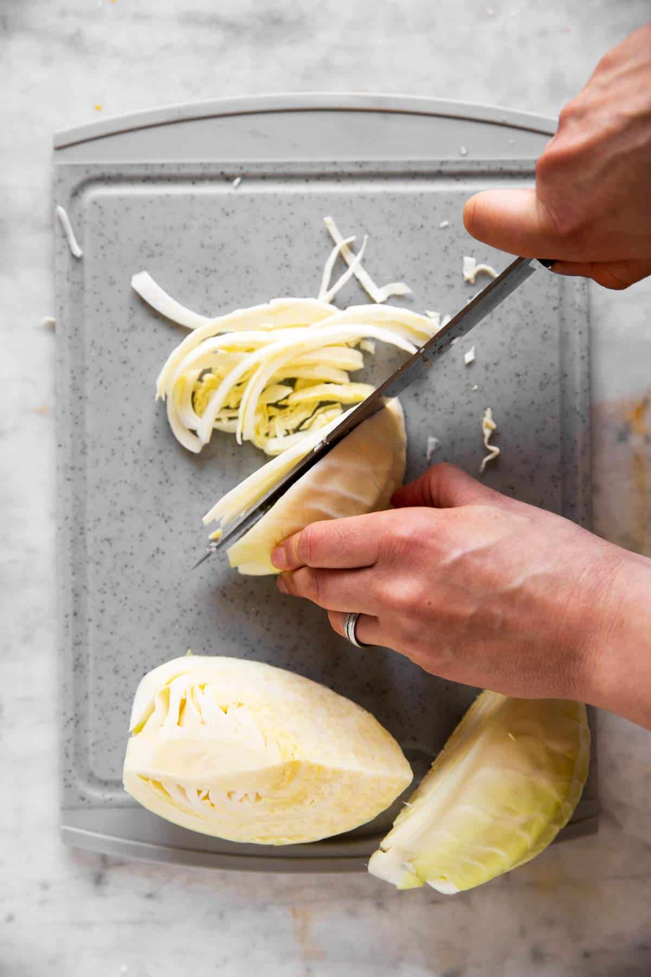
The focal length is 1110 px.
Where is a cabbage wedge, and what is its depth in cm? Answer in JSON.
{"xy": [490, 795], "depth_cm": 51.1}
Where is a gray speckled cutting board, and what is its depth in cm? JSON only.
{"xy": [172, 486], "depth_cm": 55.7}
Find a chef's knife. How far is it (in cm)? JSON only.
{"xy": [388, 390], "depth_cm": 51.0}
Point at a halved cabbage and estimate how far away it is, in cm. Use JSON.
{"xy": [257, 753], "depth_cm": 49.8}
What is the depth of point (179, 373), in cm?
54.1
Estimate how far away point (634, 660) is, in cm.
45.3
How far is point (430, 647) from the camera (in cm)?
49.2
